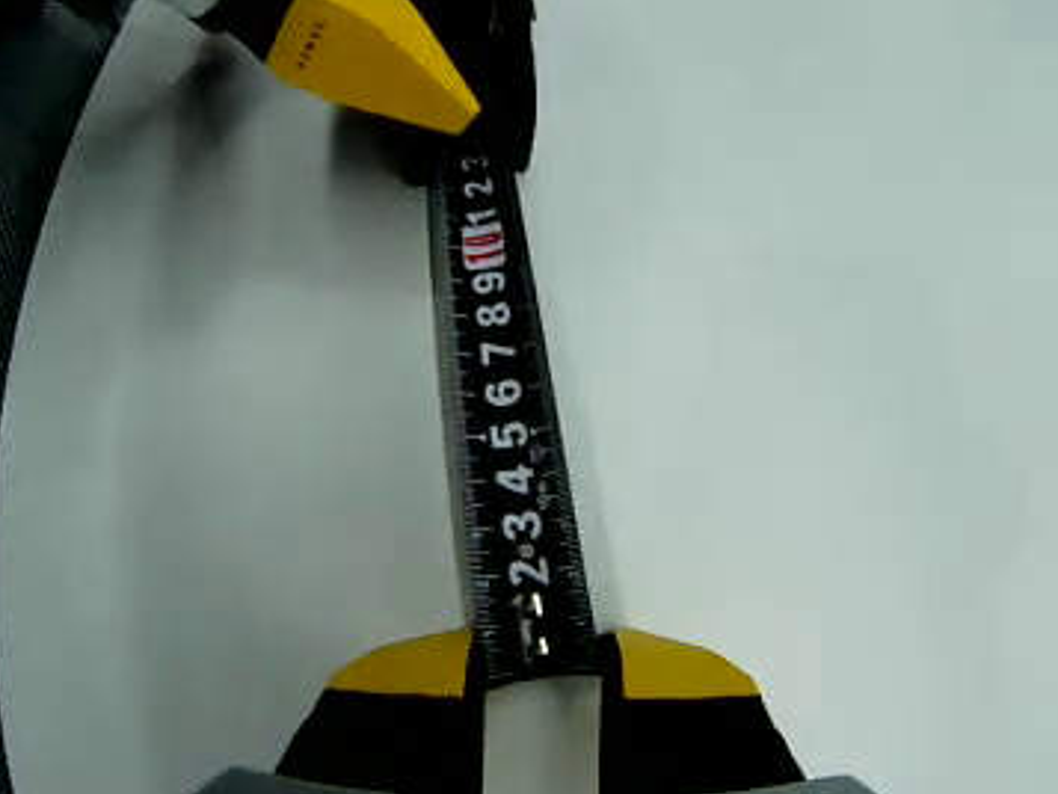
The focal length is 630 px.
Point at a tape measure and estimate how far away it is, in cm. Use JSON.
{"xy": [531, 620], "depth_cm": 10.8}
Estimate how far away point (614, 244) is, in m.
0.164
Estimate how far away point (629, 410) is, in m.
0.145
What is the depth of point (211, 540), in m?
0.137
